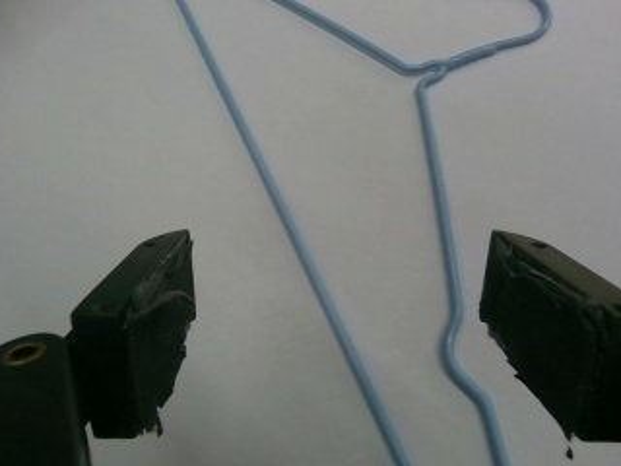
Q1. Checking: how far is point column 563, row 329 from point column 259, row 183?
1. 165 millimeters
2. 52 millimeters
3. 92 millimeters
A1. 1.

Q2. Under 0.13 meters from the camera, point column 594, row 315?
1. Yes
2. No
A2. 1.

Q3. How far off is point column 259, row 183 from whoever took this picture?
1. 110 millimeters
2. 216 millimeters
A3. 2.

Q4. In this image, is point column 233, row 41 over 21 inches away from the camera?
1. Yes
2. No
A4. 2.

